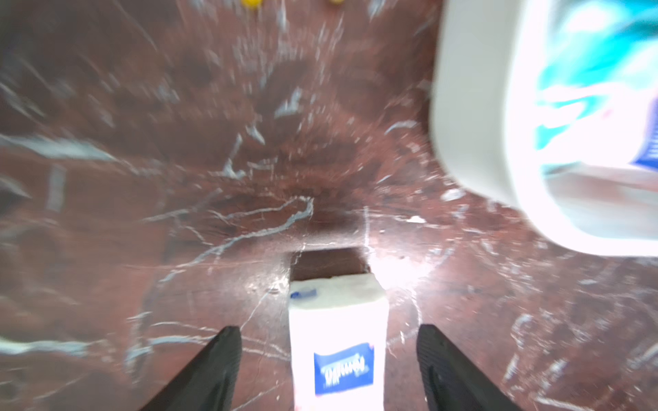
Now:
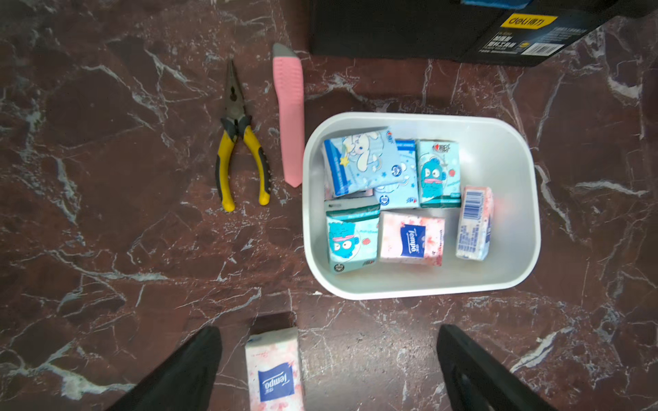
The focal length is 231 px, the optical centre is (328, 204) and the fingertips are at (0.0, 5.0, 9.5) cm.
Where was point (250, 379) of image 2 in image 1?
[294, 358]
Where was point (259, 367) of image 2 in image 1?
[315, 348]
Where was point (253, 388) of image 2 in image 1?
[302, 375]
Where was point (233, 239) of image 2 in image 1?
[257, 86]
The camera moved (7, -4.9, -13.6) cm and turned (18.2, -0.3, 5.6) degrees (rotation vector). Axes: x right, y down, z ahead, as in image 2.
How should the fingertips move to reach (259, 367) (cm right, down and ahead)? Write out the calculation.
Same point in image 1: (315, 348)
Lens distortion: small
Corrected for the turn = (315, 348) rotated by (-18.2, 0.3, -5.6) degrees = (335, 481)
Shift in y = 481 - 367 = 114 px
Pixels from centre = 481 - 204 = 277 px
Depth = (focal length * move down - pixels from centre * move ahead) / shift = (231 * (-4.9) - 277 * (-13.6)) / 114 = (-1131.9 - (-3767.2)) / 114 = 2635.3 / 114 = 23.1 cm
Right of the camera: about -7.0 cm
Down from the camera: about 15.3 cm
From the fingertips = (right, down, depth) - fingertips = (-7.0, 15.3, 23.1) - (0.0, 5.0, 9.5) = (-7.0, 10.3, 13.6) cm
Is that point where the fingertips would close? no
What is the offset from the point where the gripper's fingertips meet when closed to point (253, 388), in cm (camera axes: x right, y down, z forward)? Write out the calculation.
Same point in image 1: (302, 375)
Lens distortion: small
Corrected for the turn = (302, 375) rotated by (-18.2, 0.3, -5.6) degrees = (321, 533)
Shift in y = 533 - 388 = 145 px
Pixels from centre = 533 - 204 = 329 px
Depth = (focal length * move down - pixels from centre * move ahead) / shift = (231 * (-4.9) - 329 * (-13.6)) / 145 = (-1131.9 - (-4474.4)) / 145 = 3342.5 / 145 = 23.1 cm
Right of the camera: about -7.5 cm
Down from the camera: about 17.3 cm
From the fingertips = (right, down, depth) - fingertips = (-7.5, 17.3, 23.1) - (0.0, 5.0, 9.5) = (-7.5, 12.3, 13.6) cm
Is that point where the fingertips would close? no
